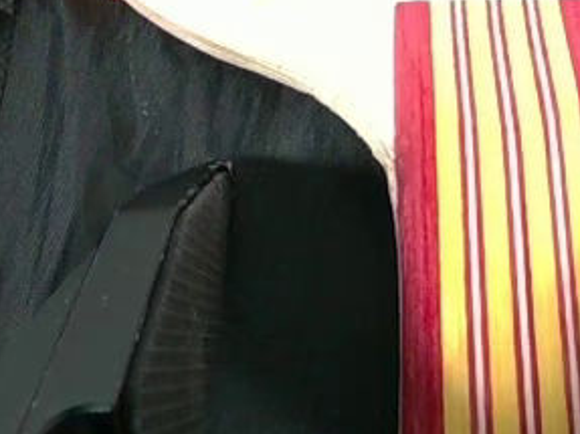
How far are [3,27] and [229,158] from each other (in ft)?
0.13

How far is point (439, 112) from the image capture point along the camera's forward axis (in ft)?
0.30

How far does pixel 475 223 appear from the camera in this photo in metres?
0.09

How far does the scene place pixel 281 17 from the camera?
10.0 cm

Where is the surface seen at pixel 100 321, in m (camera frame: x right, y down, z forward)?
(-0.016, 0.009, 0.070)

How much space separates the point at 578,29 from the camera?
3.75 inches

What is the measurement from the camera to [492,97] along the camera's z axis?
91 millimetres

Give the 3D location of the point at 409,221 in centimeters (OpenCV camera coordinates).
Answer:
(1.3, 0.0, 8.9)

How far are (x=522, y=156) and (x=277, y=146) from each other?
33mm

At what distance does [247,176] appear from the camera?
0.10m

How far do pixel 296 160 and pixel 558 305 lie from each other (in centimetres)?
3.9

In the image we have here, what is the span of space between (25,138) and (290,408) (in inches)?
2.02

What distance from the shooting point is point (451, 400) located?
84 millimetres

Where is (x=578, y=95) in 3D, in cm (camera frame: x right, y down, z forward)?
(3.4, -1.4, 9.2)

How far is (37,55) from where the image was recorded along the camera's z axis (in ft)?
0.38

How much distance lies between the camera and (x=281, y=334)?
10.2 centimetres

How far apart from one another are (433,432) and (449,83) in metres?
0.04
